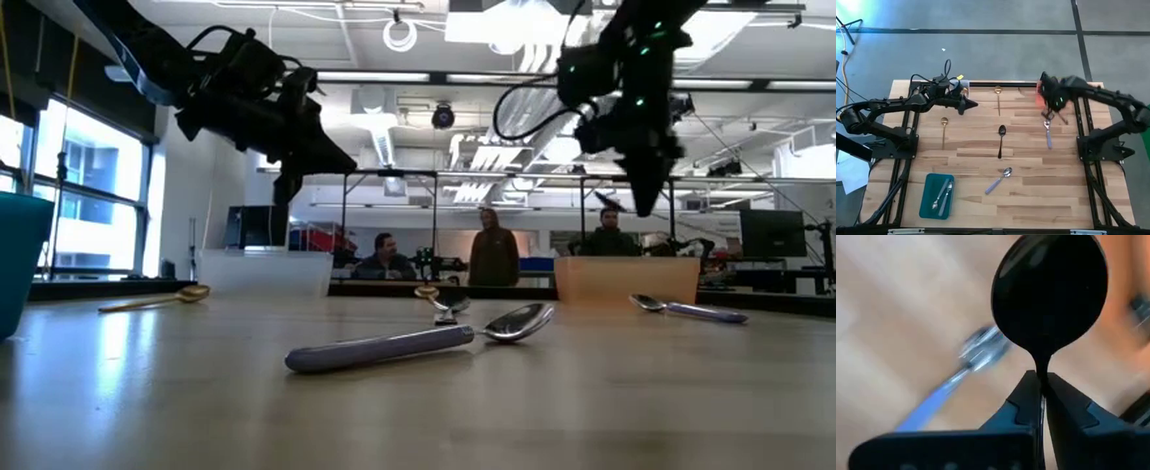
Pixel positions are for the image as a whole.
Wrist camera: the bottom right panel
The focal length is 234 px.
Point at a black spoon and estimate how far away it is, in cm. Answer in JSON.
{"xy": [1049, 280], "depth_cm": 8.7}
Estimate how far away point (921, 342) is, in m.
0.21
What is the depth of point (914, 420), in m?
0.22
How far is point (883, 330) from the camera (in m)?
0.20
